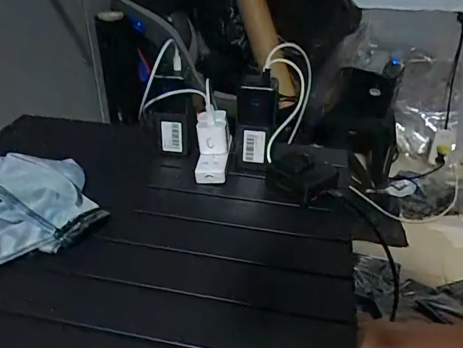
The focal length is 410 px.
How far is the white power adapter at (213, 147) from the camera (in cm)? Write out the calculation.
Opposite edges: (214, 110), (212, 184)
Actual span ~ 10.7 cm
Span in the image = sqrt((214 - 212)**2 + (184 - 110)**2) = 74 px
Depth = focal length * actual span / span in the image = 410 * 10.7 / 74 = 59.3 cm
